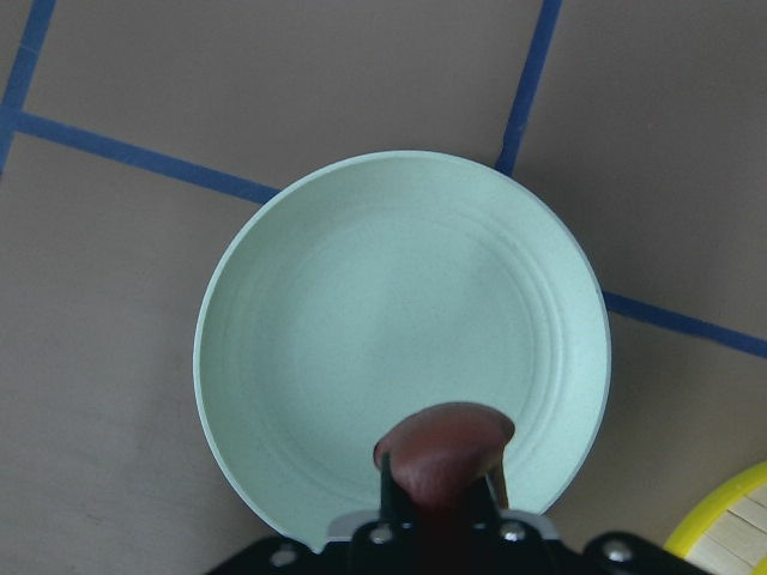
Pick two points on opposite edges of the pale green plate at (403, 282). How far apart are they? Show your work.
True span ≈ 19.6 cm
Edges: (194, 375), (604, 309)
Span in the image = √((604 - 194)² + (375 - 309)²) = 415 px
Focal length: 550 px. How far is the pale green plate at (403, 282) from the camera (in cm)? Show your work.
Depth = focal length · true span / span in the image = 550 · 19.6 / 415 = 26.0 cm
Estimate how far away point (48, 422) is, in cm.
26.9
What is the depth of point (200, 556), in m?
0.28
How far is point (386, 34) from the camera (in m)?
0.28
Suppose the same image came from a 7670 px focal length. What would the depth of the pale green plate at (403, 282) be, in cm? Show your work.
Depth = focal length · true span / span in the image = 7670 · 19.6 / 415 = 362.2 cm
